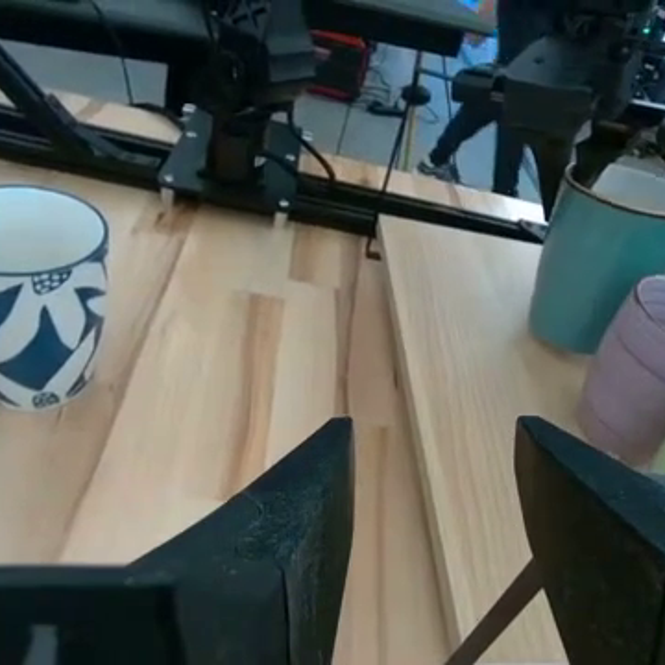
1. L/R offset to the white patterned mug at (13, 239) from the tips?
Left by 221 millimeters
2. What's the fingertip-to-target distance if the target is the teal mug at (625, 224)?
320 millimeters
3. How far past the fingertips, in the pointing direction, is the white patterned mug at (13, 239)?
237 millimeters
